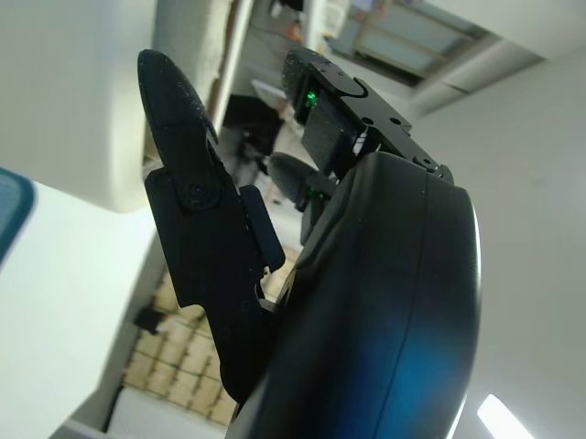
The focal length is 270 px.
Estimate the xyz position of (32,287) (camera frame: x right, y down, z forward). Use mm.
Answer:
(-324, 94, 348)

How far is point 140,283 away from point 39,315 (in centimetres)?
213.5

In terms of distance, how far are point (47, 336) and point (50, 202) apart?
24.0 centimetres

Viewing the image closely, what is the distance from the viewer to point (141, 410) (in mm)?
2853

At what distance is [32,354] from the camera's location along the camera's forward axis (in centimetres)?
39.8

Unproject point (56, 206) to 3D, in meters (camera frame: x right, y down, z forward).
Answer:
(-0.282, -0.010, 0.338)

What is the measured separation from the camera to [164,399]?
2886 mm

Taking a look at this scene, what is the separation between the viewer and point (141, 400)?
2.856m

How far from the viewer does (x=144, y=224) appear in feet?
2.022

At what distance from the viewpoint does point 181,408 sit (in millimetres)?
2933

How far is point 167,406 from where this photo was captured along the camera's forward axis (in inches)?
114.70

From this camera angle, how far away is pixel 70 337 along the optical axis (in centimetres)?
49.2

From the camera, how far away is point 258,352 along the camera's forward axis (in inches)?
2.71

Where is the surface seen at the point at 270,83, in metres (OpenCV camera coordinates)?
(-0.155, -1.563, 3.276)

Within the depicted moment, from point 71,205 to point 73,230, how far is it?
4.4 cm

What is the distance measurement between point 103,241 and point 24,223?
190mm
